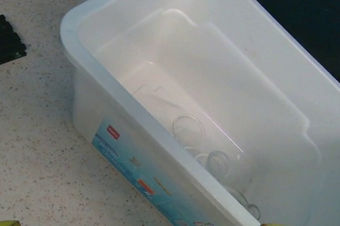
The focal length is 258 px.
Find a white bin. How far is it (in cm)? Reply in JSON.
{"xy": [122, 71], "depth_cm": 39.3}
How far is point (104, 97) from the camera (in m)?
0.199
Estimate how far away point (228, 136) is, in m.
0.434
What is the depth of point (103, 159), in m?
0.351
